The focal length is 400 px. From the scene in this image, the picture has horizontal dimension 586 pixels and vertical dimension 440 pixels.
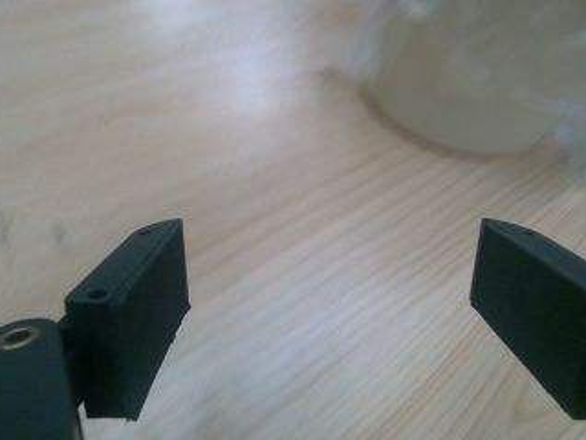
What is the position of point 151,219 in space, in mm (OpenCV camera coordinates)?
(-67, 0, 186)

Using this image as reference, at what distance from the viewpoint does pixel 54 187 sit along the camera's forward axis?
19.1 centimetres

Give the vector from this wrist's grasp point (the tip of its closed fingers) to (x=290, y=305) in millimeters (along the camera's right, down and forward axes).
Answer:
(-9, 28, 54)

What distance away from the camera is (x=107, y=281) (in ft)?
0.23

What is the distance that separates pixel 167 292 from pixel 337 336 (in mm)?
94

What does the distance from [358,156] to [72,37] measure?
0.697 ft

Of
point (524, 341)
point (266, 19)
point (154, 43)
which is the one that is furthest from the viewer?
point (266, 19)

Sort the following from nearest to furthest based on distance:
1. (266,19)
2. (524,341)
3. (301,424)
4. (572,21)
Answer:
(524,341) < (301,424) < (572,21) < (266,19)

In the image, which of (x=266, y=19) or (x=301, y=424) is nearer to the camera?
(x=301, y=424)

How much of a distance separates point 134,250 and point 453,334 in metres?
0.14

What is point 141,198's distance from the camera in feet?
0.63

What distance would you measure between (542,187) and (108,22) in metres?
0.31

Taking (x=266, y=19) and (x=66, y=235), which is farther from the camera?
(x=266, y=19)

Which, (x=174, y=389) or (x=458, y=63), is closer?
(x=174, y=389)

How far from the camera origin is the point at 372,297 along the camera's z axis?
0.17 metres

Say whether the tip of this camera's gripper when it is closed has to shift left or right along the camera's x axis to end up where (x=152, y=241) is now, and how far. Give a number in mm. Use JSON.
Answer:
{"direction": "left", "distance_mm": 39}

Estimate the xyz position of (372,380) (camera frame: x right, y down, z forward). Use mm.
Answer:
(31, 62, 153)

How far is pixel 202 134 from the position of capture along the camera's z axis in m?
0.22

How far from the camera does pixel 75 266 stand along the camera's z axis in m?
0.17

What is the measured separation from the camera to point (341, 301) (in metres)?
0.17

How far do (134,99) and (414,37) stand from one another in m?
0.16

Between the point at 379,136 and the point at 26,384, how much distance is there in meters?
0.22

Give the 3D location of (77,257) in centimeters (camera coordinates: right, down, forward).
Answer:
(-9.3, 1.6, 17.0)

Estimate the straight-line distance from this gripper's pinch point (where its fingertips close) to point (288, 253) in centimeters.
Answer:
7.1

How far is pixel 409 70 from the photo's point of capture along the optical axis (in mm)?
212

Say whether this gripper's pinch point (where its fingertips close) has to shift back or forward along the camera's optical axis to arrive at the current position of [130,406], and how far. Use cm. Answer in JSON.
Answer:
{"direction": "back", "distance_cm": 4.5}

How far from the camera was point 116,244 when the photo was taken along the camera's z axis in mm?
176
